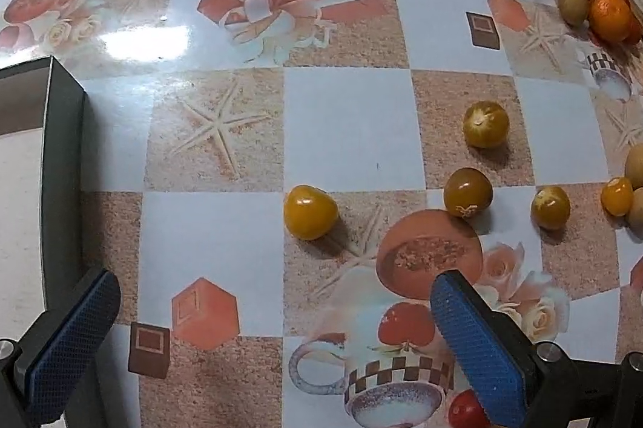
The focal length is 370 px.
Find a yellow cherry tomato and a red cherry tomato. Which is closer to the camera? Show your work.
Yellow cherry tomato: at (311, 213), depth ≈ 14.6 cm
Red cherry tomato: at (466, 415), depth ≈ 12.4 cm
Compare the depths: 12.4 < 14.6
Answer: red cherry tomato
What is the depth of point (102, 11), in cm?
20.3
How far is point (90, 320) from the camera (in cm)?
8.8
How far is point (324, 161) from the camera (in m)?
0.170
